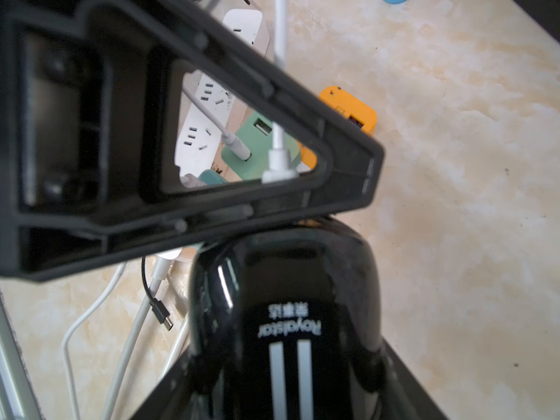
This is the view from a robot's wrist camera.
Question: lateral delta fingertips to the white power strip
I need it in centimeters.
Answer: 7.5 centimeters to the left or so.

Question: In gripper-forward terms, how far away is the white power strip from the tips? I need it in centimeters.
Answer: 16.1 centimeters or so.

Question: up or down in the cam view to aim at the white power strip
Answer: Camera frame says up.

